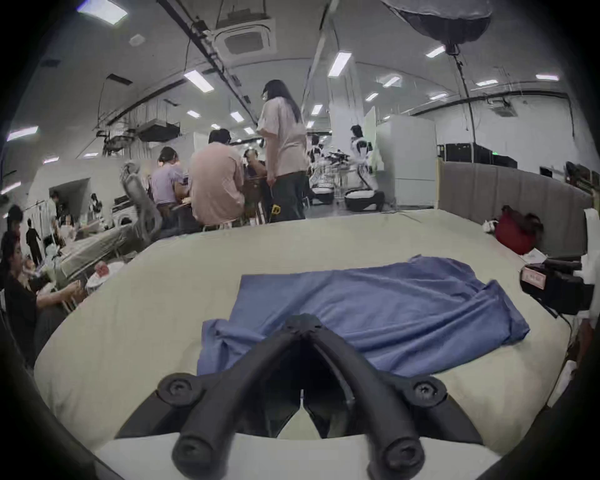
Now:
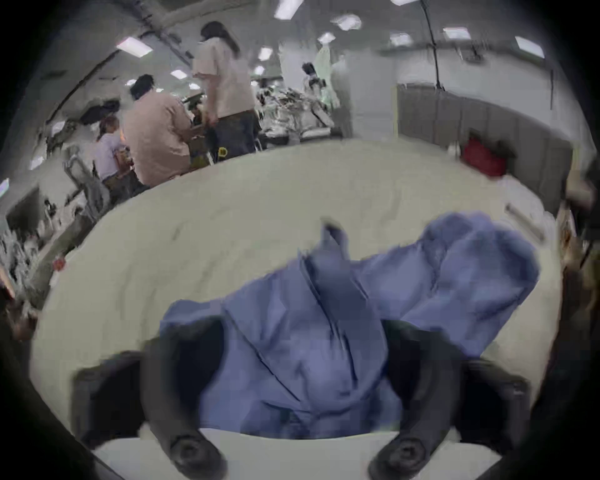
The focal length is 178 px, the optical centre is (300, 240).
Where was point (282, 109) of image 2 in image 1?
[330, 166]
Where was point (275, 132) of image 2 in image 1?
[322, 188]
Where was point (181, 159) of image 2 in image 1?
[236, 207]
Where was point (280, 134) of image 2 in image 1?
[326, 191]
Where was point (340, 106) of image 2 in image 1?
[384, 169]
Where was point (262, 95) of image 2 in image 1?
[313, 151]
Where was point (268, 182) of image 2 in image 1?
[323, 264]
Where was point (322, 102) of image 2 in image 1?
[368, 165]
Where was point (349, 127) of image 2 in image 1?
[392, 192]
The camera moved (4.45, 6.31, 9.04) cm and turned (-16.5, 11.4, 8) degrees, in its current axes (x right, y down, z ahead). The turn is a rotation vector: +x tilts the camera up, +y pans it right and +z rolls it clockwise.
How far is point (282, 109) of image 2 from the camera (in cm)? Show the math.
In image 1: (330, 166)
Lens distortion: too large to triangulate
Depth by eye ~ 295.0 cm
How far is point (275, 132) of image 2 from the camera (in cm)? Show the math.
In image 1: (322, 188)
Lens distortion: too large to triangulate
Depth by eye ~ 316.7 cm
